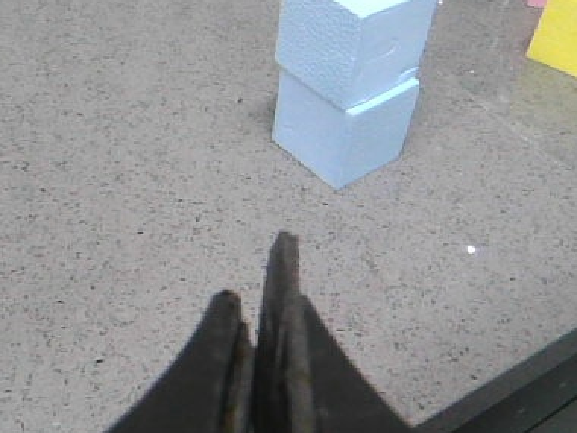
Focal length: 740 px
<question>From the viewpoint of this shot, is the spot at pixel column 340, row 55 under 21cm away?</question>
<answer>no</answer>
<question>From the viewpoint of this shot, is the spot at pixel column 217, row 360 under 20cm away?</question>
<answer>yes</answer>
<question>From the viewpoint of this shot, is the spot at pixel column 166, row 183 under 77cm away?</question>
<answer>yes</answer>
<question>From the viewpoint of this shot, is the spot at pixel column 275, row 34 under 100cm away?</question>
<answer>yes</answer>
<question>From the viewpoint of this shot, is the spot at pixel column 486, row 400 under 59cm away?</question>
<answer>yes</answer>
<question>From the viewpoint of this shot, is the spot at pixel column 131, row 395 under 74cm away?</question>
<answer>yes</answer>
